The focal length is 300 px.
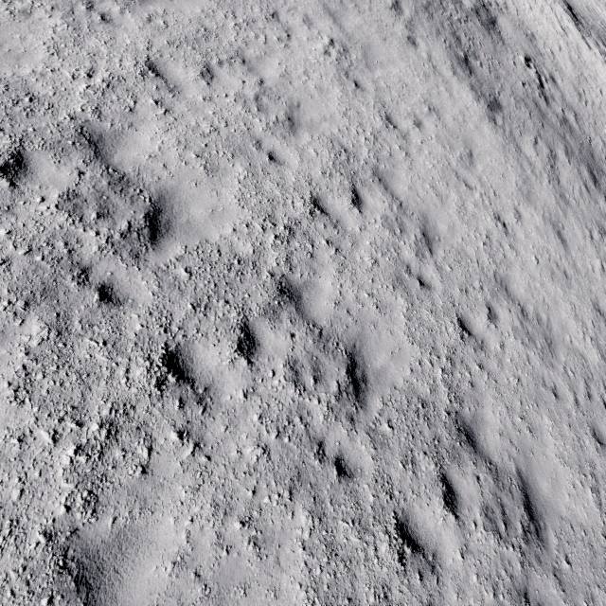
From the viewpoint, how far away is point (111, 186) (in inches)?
188

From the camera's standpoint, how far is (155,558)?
3273mm

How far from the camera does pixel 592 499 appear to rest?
617 centimetres

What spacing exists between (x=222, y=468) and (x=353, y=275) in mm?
3930

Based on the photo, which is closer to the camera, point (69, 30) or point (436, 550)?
point (436, 550)

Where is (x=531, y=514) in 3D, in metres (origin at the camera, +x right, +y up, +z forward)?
(4.12, -3.81, 5.45)

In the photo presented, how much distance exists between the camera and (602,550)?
19.0 feet

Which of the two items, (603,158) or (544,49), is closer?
(603,158)

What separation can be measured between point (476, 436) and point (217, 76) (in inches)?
353

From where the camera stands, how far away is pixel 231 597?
3.38 meters

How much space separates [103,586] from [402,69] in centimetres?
1305

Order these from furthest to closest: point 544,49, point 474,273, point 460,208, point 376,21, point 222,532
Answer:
point 544,49 → point 376,21 → point 460,208 → point 474,273 → point 222,532

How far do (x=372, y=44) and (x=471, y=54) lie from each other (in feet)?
17.8

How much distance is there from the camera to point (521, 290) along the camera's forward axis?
7977 mm

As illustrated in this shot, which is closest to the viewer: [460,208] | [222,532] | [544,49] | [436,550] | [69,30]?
[222,532]

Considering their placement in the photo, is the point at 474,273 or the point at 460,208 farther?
the point at 460,208

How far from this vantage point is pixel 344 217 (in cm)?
641

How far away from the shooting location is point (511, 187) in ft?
31.5

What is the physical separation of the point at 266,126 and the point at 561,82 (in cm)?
1772

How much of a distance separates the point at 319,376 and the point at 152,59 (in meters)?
6.91

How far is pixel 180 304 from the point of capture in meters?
4.46

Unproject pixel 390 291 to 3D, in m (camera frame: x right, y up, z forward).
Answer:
(1.78, 0.24, 6.16)

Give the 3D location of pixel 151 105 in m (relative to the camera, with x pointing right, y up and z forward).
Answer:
(-2.81, 3.64, 5.59)
